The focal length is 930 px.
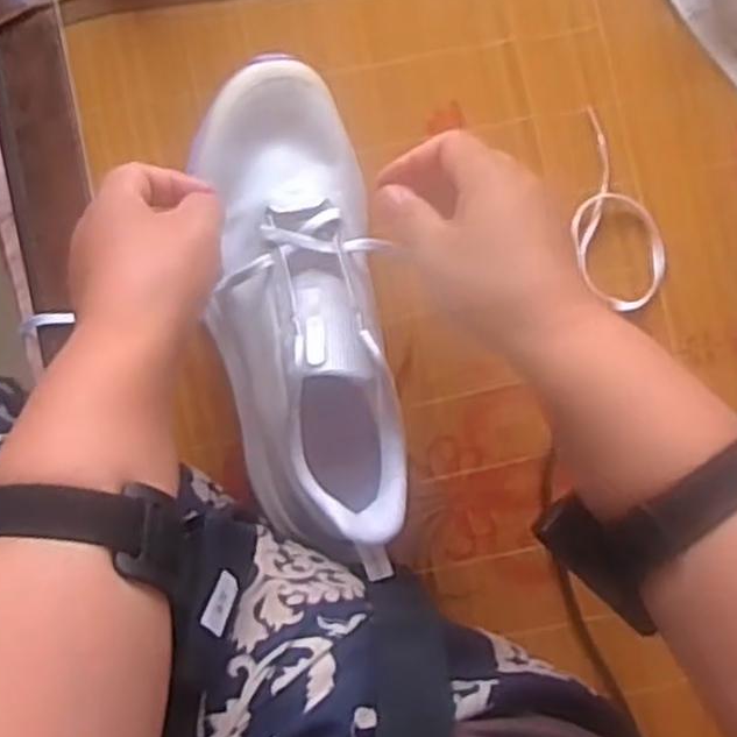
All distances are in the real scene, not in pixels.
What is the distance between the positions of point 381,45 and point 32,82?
0.703 feet

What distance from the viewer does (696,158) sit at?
2.098 ft

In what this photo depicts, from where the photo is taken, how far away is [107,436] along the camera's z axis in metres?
0.328

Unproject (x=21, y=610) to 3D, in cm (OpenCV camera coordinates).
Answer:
(-11.3, 7.9, 28.6)

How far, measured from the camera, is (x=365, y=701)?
0.372m

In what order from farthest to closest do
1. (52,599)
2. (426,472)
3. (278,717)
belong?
(426,472), (278,717), (52,599)

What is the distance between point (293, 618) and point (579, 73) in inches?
15.82

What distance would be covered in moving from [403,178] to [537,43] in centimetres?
18.6

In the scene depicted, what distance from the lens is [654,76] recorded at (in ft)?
2.074

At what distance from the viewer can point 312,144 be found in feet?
1.670

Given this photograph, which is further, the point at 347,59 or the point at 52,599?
the point at 347,59

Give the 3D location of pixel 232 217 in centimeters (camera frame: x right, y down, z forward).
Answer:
(-7.6, -8.1, 50.5)

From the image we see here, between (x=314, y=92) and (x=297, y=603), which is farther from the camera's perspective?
(x=314, y=92)

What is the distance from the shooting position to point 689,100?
2.100ft

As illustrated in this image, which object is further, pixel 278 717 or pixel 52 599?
pixel 278 717

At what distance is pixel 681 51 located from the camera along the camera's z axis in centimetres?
64.2

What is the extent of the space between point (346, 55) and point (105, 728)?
0.432 meters

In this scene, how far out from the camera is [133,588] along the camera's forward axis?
30.5 cm

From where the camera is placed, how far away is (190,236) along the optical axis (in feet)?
1.296

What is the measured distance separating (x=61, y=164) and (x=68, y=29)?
81mm

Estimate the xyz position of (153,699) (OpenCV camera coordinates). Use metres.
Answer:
(-0.075, 0.115, 0.308)

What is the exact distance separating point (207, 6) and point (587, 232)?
27.0cm

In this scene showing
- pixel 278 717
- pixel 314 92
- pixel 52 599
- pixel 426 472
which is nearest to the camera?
pixel 52 599
